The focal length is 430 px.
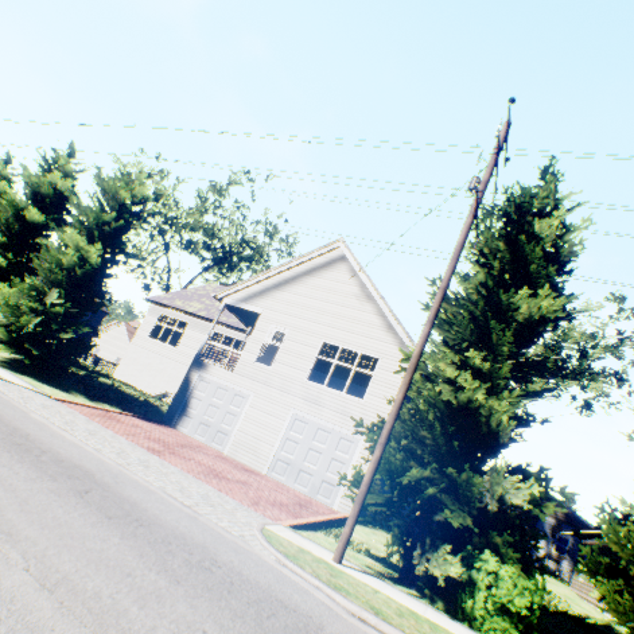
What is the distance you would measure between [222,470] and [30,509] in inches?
416

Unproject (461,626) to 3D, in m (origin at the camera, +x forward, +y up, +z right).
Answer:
(8.08, -6.10, 2.83)

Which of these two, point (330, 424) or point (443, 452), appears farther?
point (330, 424)

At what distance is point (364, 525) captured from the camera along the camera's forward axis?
15997 mm

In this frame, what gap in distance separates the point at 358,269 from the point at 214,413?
9.37 m

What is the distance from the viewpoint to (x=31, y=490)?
514 centimetres

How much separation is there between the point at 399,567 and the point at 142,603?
10401mm

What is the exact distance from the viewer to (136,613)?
345 centimetres

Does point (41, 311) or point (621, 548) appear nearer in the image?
point (621, 548)

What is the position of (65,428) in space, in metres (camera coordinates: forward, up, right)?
(10.10, -2.76, -6.17)

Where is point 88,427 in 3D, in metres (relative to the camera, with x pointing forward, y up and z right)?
(11.73, -3.16, -6.50)

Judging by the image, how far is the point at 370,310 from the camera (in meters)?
19.3

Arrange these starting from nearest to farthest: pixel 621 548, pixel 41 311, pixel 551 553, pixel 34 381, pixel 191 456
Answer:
pixel 621 548, pixel 191 456, pixel 34 381, pixel 41 311, pixel 551 553

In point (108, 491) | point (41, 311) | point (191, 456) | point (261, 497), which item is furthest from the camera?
point (41, 311)

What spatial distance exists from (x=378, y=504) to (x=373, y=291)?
34.8 feet

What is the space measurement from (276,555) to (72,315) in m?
16.9

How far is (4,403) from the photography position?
997cm

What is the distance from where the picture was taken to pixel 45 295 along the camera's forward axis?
1821 cm

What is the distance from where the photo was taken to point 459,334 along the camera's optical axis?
1162 centimetres

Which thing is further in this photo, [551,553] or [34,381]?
[551,553]

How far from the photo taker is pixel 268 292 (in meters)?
21.5

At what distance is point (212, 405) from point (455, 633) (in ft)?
47.6

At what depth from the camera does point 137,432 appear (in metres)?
15.2
